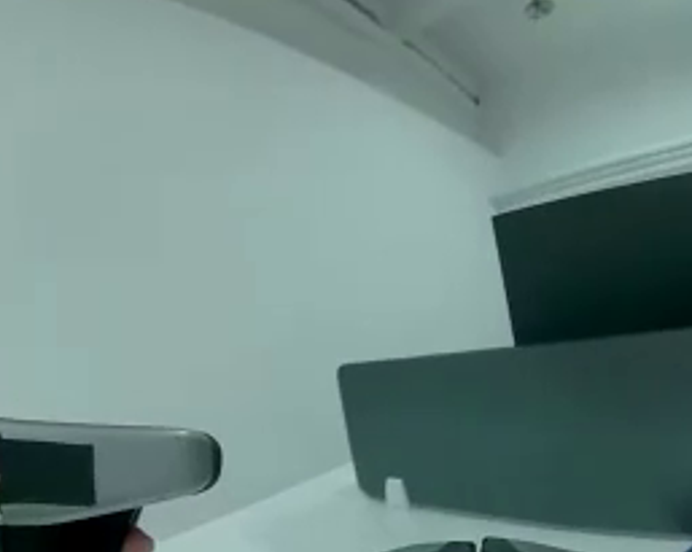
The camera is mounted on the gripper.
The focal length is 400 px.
is the divider located at column 663, row 426 nearer to camera compared to the spot at column 488, row 122
Write 1 for yes and 0 for no.
1

How far are the spot at column 356, row 251 and the spot at column 292, row 332 from each other?
0.58 metres.

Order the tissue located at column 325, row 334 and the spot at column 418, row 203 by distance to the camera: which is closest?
No tissue in this image.

Give me the range from the camera to the spot at column 302, row 216.
1.94 metres.

